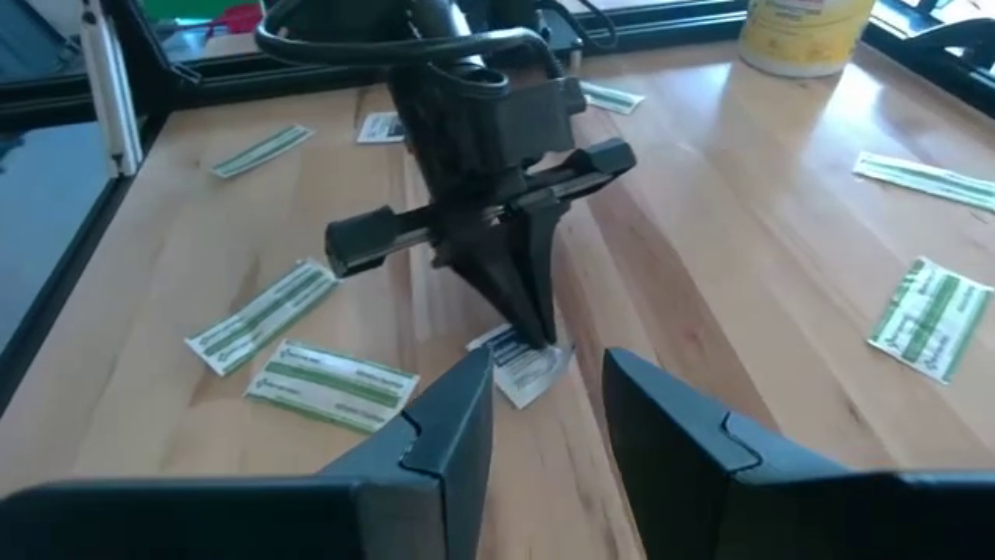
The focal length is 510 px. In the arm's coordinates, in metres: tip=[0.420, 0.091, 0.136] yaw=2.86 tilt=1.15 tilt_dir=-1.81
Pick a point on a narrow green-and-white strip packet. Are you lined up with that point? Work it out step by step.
Narrow green-and-white strip packet: at (347, 391)
Spot straight below the gripper: below the picture
Error right in the picture ≈ -0.111 m
Error up in the picture ≈ 0.086 m
Picture right, in the arm's axes = (cos(yaw), sin(yaw)) = (cos(2.86), sin(2.86)) = (-0.961, 0.278)
Picture up, in the arm's axes = (-sin(yaw), cos(yaw)) = (-0.278, -0.961)
Move = error right * picture right + error up * picture up = -0.111 * (-0.961, 0.278) + 0.086 * (-0.278, -0.961) = (0.083, -0.114) m
Target = tip + move = (0.420, 0.091) + (0.083, -0.114) = (0.503, -0.023) m
Distance to move = sqrt(0.083^2 + (-0.114)^2) = 0.141 m
Lined up (within 0.02 m)? 0.141 >= 0.02, so no
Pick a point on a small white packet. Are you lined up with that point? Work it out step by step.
Small white packet: at (530, 367)
Spot straight below the gripper: below the picture
Error right in the picture ≈ -0.012 m
Error up in the picture ≈ 0.099 m
Picture right, in the arm's axes = (cos(yaw), sin(yaw)) = (cos(2.86), sin(2.86)) = (-0.961, 0.278)
Picture up, in the arm's axes = (-sin(yaw), cos(yaw)) = (-0.278, -0.961)
Move = error right * picture right + error up * picture up = -0.012 * (-0.961, 0.278) + 0.099 * (-0.278, -0.961) = (-0.016, -0.098) m
Target = tip + move = (0.420, 0.091) + (-0.016, -0.098) = (0.404, -0.007) m
Distance to move = sqrt((-0.016)^2 + (-0.098)^2) = 0.099 m
Lined up (within 0.02 m)? 0.099 >= 0.02, so no
